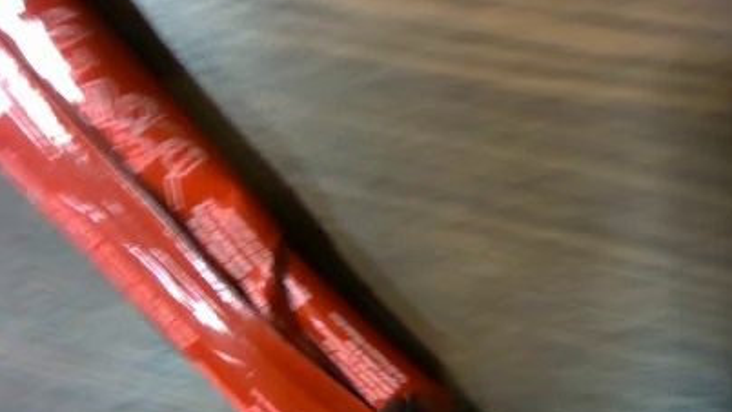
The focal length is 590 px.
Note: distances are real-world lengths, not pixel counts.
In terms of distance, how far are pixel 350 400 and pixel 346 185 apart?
36 millimetres

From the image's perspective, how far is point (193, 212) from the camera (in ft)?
0.32

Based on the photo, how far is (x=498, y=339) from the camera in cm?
9.6

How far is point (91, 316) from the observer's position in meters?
0.11

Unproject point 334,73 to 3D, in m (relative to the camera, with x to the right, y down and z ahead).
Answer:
(-0.005, -0.020, 0.091)

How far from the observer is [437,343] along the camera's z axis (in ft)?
0.33

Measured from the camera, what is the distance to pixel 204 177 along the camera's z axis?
3.73 inches

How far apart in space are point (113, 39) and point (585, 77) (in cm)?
7.2

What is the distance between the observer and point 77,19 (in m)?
0.09

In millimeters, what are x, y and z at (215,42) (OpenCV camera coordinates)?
(-23, -25, 94)

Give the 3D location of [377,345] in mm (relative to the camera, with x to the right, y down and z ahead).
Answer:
(2, 23, 98)

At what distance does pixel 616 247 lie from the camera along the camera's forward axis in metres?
0.09

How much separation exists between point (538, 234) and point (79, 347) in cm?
8.6

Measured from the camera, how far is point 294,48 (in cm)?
9.1

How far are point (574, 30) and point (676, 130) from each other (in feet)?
0.07

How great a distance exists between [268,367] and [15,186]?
0.178ft

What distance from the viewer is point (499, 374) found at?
0.10 m

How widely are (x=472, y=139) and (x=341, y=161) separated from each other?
0.82 inches
